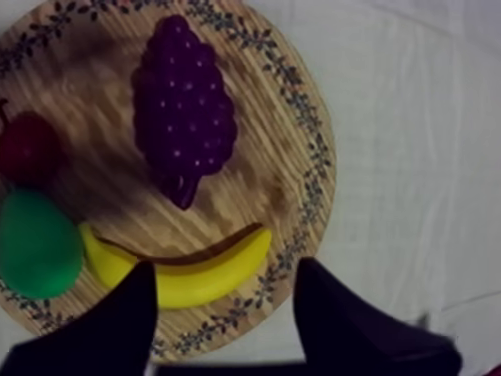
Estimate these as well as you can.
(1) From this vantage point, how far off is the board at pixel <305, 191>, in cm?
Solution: Looks like 33.4 centimeters.
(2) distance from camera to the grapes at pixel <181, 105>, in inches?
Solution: 10.0 inches.
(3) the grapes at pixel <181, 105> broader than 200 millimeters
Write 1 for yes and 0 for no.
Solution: 0
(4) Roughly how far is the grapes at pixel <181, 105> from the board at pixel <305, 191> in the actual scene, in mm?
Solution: They're about 141 millimeters apart.
